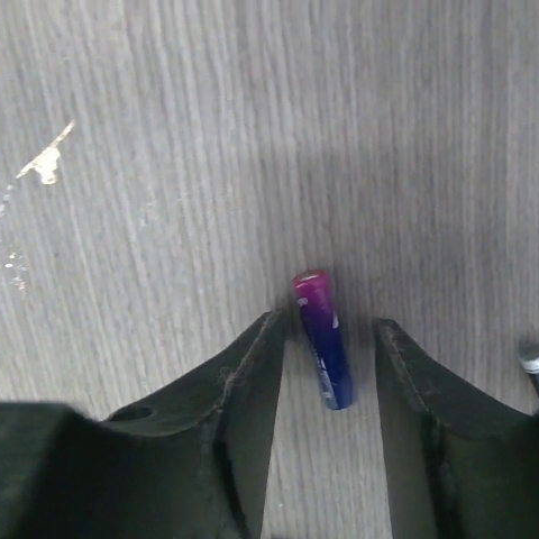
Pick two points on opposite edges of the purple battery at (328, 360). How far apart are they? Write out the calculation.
Physical span ≈ 4.5 cm
Edges: (309, 272), (340, 409)
Apparent span = √((340 - 309)² + (409 - 272)²) = 140 px
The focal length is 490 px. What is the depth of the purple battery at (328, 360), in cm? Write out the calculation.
Depth = focal length · physical span / apparent span = 490 · 4.5 / 140 = 15.8 cm
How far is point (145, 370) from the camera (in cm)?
15.6
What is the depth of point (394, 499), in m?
0.103
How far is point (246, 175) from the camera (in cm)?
14.0
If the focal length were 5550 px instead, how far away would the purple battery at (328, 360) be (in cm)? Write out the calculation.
Depth = focal length · physical span / apparent span = 5550 · 4.5 / 140 = 178.4 cm
